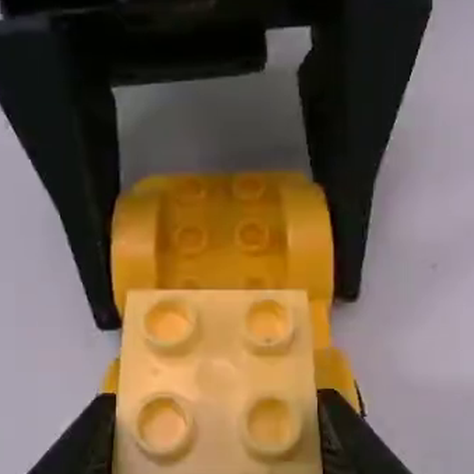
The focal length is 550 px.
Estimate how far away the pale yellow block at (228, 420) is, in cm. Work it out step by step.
True size: about 3.0 cm
Edge pixels: (118, 420), (316, 420)
Apparent size = 316 - 118 = 198 px
Depth = focal length * true size / apparent size = 550 * 3.0 / 198 = 8.3 cm
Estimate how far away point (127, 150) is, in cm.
19.3
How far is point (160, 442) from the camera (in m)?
0.08
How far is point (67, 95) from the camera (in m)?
0.12
